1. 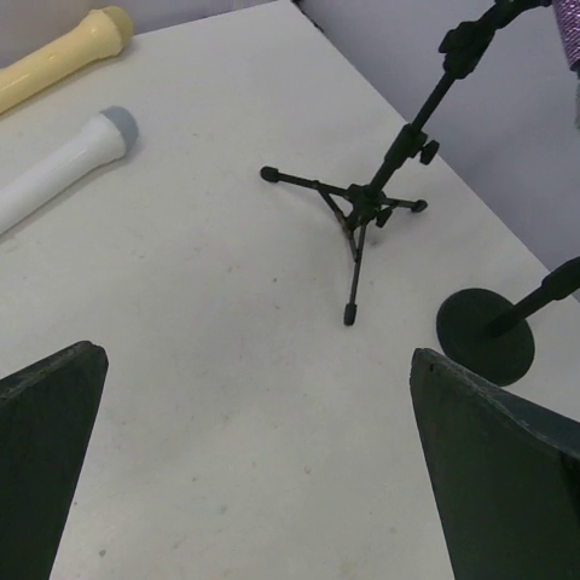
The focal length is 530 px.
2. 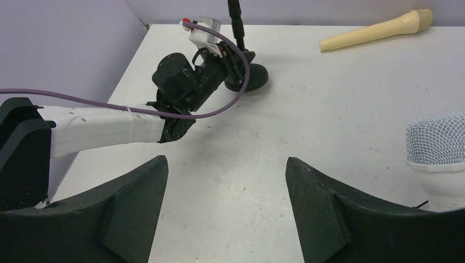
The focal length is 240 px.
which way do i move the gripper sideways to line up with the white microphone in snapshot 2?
Right
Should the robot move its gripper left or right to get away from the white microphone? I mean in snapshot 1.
Right
